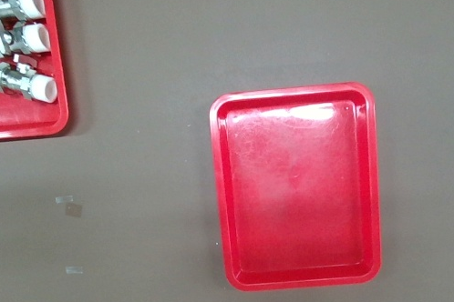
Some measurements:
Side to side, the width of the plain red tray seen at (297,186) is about 26.6 cm.
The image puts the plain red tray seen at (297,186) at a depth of 60.6 cm.
